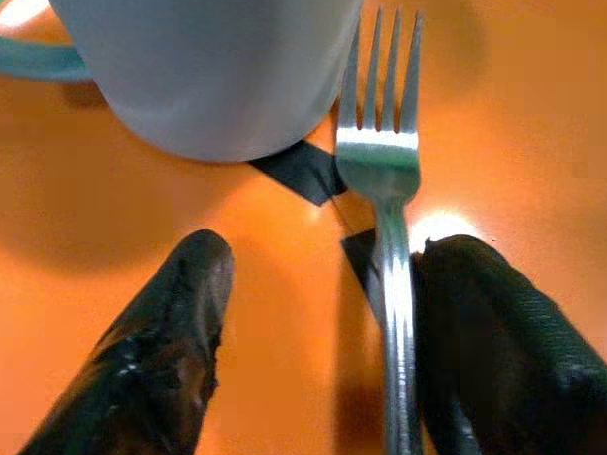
* **spatial distance the spot at [62, 326] to the fork @ [385, 186]:** 9.1 centimeters
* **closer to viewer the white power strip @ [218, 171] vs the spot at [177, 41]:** Not in the image
